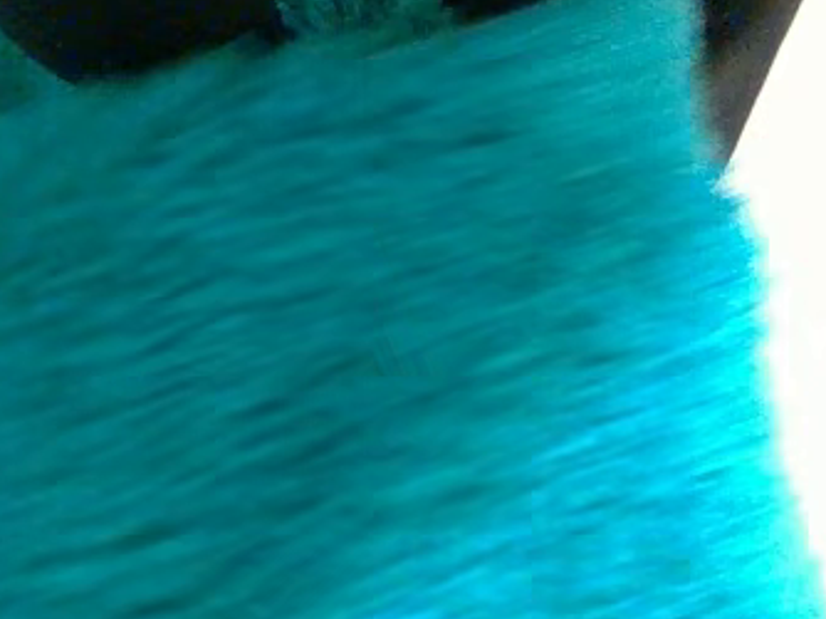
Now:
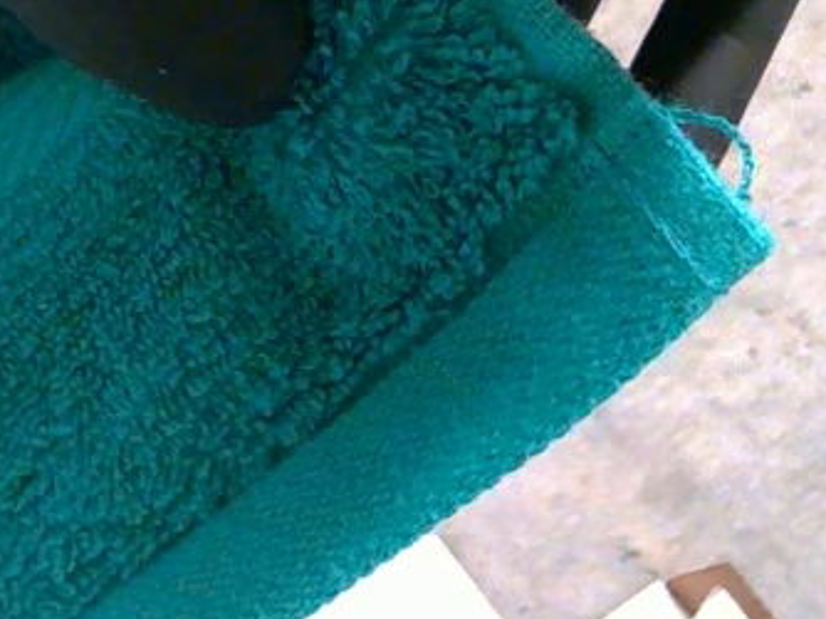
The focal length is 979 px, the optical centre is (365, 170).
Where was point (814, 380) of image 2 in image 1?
out of view
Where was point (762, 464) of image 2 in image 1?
out of view
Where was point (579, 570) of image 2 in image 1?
out of view
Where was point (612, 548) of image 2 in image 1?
out of view
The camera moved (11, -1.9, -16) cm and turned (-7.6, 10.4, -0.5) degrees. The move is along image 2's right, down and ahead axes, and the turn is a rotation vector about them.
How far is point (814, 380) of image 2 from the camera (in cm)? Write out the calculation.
In image 1: out of view, so can't triangulate
Estimated depth ≈ 62.9 cm
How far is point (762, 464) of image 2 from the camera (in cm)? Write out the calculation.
In image 1: out of view, so can't triangulate
Estimated depth ≈ 63.9 cm
